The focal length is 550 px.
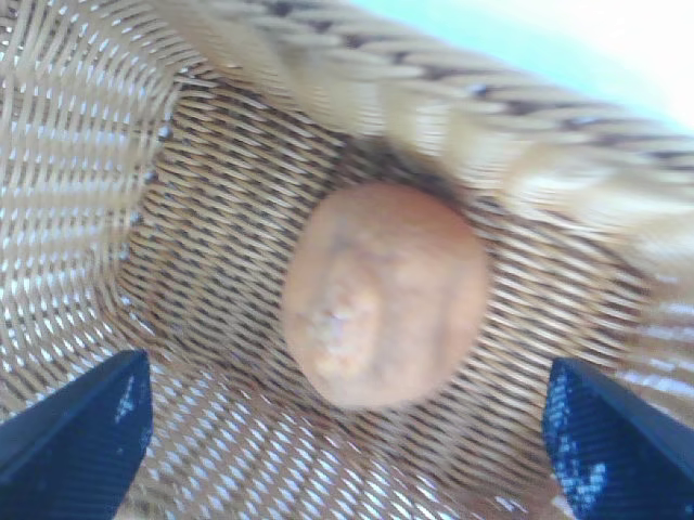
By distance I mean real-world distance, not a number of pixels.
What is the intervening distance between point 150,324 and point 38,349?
0.046 meters

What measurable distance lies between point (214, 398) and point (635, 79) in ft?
0.699

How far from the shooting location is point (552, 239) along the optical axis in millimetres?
214

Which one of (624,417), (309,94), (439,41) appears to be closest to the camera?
(624,417)

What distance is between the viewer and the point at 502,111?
14.2cm

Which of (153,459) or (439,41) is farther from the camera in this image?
(153,459)

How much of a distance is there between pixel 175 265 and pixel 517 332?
0.501ft

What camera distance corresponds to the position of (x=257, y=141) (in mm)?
234

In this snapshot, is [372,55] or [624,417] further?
[372,55]

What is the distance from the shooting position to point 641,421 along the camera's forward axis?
0.090 metres

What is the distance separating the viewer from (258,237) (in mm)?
241

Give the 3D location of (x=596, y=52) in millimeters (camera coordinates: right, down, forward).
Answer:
(91, -75, 206)

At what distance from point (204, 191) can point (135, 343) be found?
78 mm

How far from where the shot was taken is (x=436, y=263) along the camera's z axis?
187mm

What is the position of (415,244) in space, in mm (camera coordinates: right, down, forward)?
(22, -3, 187)

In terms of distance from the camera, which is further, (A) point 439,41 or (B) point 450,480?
(B) point 450,480

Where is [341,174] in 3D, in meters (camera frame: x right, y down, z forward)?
(-0.005, -0.033, 0.229)

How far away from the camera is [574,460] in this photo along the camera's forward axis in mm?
109

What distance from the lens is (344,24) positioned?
147mm

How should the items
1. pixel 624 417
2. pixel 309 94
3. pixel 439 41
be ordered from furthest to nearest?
1. pixel 309 94
2. pixel 439 41
3. pixel 624 417

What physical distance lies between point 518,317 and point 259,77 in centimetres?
13.8

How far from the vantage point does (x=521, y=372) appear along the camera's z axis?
224 mm

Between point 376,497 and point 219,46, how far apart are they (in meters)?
0.186
